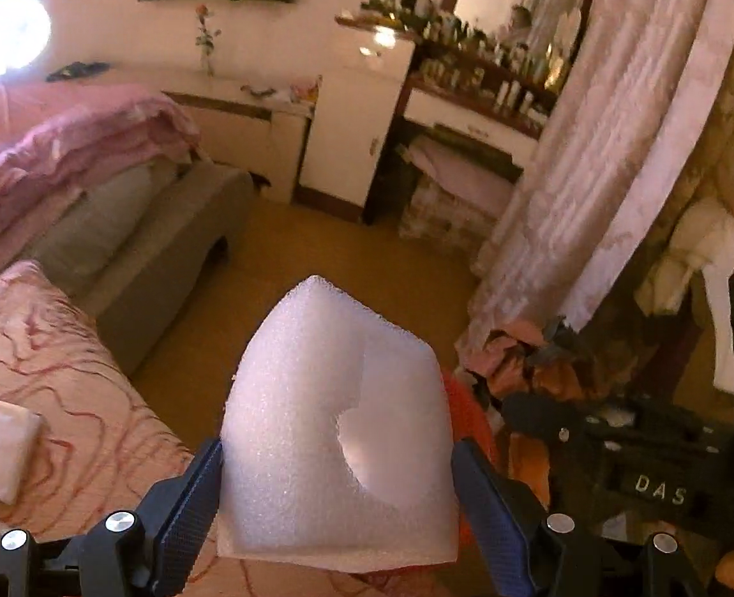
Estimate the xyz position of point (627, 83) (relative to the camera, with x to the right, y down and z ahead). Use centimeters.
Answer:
(51.9, -44.4, 56.9)

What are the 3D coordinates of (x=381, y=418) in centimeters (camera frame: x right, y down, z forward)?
(0.4, 3.4, 11.0)

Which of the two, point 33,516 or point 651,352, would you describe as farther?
point 651,352

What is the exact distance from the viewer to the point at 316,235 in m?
1.460

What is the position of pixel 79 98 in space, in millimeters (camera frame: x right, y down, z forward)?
(-690, -531, 694)

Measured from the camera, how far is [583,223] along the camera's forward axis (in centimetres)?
65.8

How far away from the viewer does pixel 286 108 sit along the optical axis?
1.334m

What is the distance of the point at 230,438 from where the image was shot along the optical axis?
103 mm

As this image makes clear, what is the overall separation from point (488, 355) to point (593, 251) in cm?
61.6

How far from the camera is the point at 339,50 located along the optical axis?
1161 mm

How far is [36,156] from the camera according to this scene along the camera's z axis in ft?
1.588

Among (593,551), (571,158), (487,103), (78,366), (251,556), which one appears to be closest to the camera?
(593,551)

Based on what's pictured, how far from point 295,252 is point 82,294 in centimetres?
78.7

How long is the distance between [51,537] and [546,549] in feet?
0.723

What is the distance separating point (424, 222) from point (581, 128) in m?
0.811

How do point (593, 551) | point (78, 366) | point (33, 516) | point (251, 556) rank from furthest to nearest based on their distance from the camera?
point (78, 366) → point (33, 516) → point (251, 556) → point (593, 551)

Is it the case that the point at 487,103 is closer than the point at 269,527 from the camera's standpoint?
No

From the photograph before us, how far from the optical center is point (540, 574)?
0.058 m

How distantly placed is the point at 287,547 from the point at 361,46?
4.580 feet

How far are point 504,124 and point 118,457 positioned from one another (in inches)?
53.62

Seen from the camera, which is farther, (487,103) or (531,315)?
(487,103)

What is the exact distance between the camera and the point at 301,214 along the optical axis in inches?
60.77

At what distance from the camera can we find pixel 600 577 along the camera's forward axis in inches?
2.00
